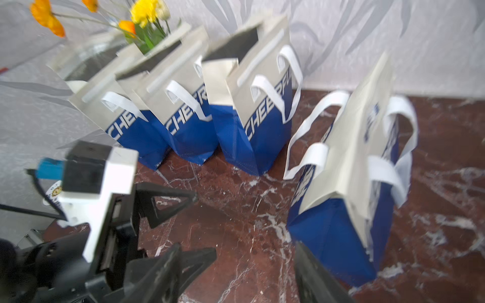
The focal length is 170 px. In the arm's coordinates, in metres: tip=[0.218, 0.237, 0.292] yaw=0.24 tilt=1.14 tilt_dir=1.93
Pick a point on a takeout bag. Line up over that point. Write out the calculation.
Takeout bag: pixel (250, 63)
Where the gripper would land: (277, 281)
Error right in the image ≈ 0.012 m (measured in the arm's xy plane; from this camera angle, the point appears left of the landing spot)
Error up in the image ≈ 0.250 m
Image right, in the arm's axes = (cos(yaw), sin(yaw)) = (cos(0.24), sin(0.24)) = (0.971, 0.238)
Image up, in the arm's axes = (-sin(yaw), cos(yaw)) = (-0.238, 0.971)
Move = error right * image right + error up * image up = 0.012 * (0.971, 0.238) + 0.250 * (-0.238, 0.971) = (-0.048, 0.246) m
Goal = tip + move = (0.218, 0.237) + (-0.048, 0.246) = (0.170, 0.483) m
Length of the move = sqrt((-0.048)^2 + 0.246^2) = 0.251 m
Lined up before moving (within 0.02 m)? 0.251 >= 0.02, so no
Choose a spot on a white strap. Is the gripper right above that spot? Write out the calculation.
White strap: pixel (315, 155)
Where the gripper would land: (277, 281)
Error right in the image ≈ 0.071 m
Error up in the image ≈ 0.094 m
Image right, in the arm's axes = (cos(yaw), sin(yaw)) = (cos(0.24), sin(0.24)) = (0.971, 0.238)
Image up, in the arm's axes = (-sin(yaw), cos(yaw)) = (-0.238, 0.971)
Move = error right * image right + error up * image up = 0.071 * (0.971, 0.238) + 0.094 * (-0.238, 0.971) = (0.047, 0.108) m
Goal = tip + move = (0.218, 0.237) + (0.047, 0.108) = (0.265, 0.345) m
Length of the move = sqrt(0.047^2 + 0.108^2) = 0.118 m
Lined up (within 0.02 m)? 0.118 >= 0.02, so no
